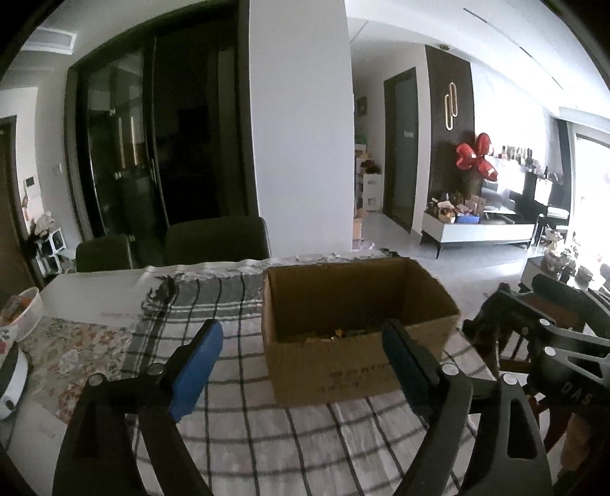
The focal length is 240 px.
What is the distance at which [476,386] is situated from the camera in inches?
2.45

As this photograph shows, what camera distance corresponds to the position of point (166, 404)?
6.0 centimetres

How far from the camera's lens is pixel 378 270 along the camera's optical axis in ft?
1.15

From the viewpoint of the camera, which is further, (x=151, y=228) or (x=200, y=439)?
(x=151, y=228)

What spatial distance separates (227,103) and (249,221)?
1017 mm

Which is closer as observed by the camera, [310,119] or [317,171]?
[310,119]

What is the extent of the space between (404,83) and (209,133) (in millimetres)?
2576

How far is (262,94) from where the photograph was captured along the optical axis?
3.497 ft

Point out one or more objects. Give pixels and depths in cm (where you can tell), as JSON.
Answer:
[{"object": "open brown cardboard box", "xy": [354, 366], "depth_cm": 23.9}, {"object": "white bowl", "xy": [19, 313]}, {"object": "checked tablecloth", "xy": [228, 305], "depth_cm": 50.0}, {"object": "flowered mat", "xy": [76, 351]}]

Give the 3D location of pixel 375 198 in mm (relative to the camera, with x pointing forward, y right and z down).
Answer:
(3431, 1132, -943)

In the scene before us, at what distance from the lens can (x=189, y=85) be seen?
1106 mm

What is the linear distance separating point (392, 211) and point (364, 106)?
2041 mm

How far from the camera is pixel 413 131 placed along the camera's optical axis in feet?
7.67

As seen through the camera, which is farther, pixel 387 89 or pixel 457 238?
pixel 387 89

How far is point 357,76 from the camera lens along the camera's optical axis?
2.95 m

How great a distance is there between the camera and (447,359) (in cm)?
32.7

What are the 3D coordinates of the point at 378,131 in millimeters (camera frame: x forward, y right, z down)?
(3155, 1196, -2010)

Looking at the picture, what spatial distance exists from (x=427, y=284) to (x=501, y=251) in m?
3.01
